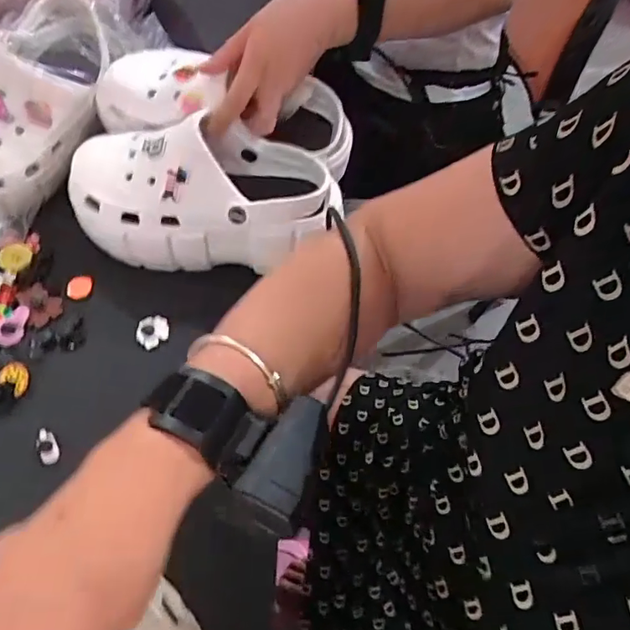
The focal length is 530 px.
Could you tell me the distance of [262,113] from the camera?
19.04 inches

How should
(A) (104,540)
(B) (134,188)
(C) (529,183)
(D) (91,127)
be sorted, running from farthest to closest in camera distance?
(D) (91,127), (B) (134,188), (C) (529,183), (A) (104,540)

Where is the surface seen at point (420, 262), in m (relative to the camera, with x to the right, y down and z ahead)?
(0.067, -0.033, 0.337)

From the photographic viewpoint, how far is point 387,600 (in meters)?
0.515

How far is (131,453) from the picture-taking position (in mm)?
243

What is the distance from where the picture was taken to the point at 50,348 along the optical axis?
456mm

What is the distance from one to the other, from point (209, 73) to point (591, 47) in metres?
0.718

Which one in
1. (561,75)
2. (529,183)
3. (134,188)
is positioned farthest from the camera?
(561,75)

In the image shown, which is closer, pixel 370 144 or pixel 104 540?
pixel 104 540

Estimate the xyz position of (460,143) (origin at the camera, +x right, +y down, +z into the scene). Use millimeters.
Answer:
(294, -346, 1068)

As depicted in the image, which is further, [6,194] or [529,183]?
[6,194]

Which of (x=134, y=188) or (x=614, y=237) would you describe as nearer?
(x=614, y=237)

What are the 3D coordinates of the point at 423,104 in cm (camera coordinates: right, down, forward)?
(19.4, -37.7, 94.6)

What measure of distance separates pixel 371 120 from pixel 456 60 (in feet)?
0.558

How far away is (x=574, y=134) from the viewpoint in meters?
0.260

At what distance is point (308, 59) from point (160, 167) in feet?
0.563

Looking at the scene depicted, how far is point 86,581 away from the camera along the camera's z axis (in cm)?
22.3

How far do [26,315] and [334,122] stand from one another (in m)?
0.345

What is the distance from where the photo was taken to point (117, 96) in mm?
483

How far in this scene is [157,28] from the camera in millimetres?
626

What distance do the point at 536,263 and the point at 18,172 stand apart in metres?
0.467

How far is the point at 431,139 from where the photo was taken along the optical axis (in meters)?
1.032

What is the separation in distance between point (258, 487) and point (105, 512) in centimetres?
6.8
